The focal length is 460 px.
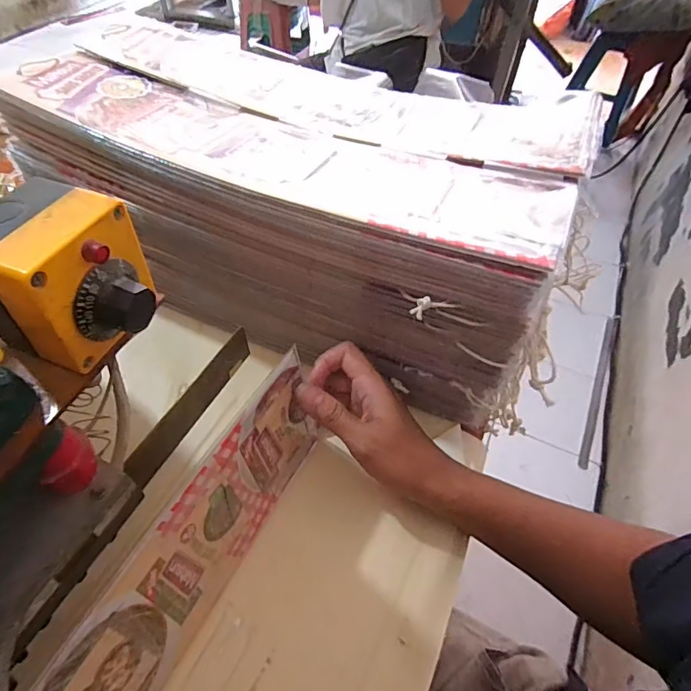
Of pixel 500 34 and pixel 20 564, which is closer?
pixel 20 564

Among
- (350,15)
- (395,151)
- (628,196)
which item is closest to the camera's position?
(395,151)

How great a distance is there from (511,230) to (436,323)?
87mm

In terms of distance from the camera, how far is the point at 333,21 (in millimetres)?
1411

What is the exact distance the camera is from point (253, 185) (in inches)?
14.74

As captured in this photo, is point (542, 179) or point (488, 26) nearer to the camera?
point (542, 179)

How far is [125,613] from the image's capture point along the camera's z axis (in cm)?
27.8

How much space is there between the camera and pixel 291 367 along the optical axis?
0.375m

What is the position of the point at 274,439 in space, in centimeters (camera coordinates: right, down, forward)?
(-6.0, 7.7, 38.5)

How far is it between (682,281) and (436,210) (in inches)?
51.77

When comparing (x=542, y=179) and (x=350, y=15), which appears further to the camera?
(x=350, y=15)

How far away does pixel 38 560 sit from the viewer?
0.821ft

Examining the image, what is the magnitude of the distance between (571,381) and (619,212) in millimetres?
1207

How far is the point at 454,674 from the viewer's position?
519 mm

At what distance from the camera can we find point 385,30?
137.6 centimetres

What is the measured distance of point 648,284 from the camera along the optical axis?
162.8cm

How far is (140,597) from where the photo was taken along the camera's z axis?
28.6 cm

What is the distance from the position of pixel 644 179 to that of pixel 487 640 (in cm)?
238.5

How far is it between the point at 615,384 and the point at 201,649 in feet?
4.949

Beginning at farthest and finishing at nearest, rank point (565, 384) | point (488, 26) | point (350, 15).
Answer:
point (488, 26) > point (565, 384) > point (350, 15)

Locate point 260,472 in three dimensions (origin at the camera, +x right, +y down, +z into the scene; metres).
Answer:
(-0.070, 0.103, 0.378)

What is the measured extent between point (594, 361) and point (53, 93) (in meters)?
1.735

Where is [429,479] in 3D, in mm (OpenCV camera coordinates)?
(65, 106, 379)
